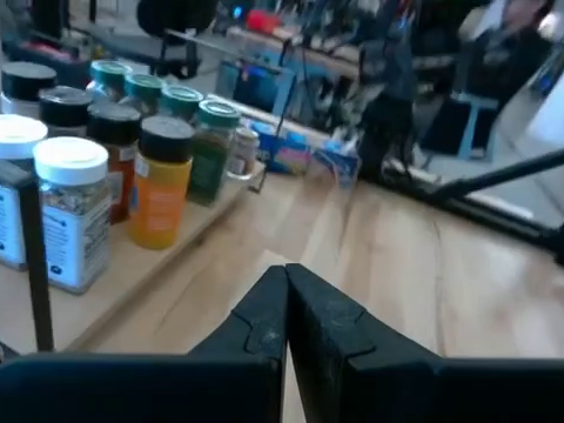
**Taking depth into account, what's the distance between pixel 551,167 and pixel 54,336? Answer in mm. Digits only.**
814

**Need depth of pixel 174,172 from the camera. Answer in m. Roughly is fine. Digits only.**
0.30

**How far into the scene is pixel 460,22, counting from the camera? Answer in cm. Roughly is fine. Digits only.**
49

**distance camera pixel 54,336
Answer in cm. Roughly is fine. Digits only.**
24

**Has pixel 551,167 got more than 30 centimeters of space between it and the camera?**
Yes.

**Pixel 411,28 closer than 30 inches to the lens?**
Yes.

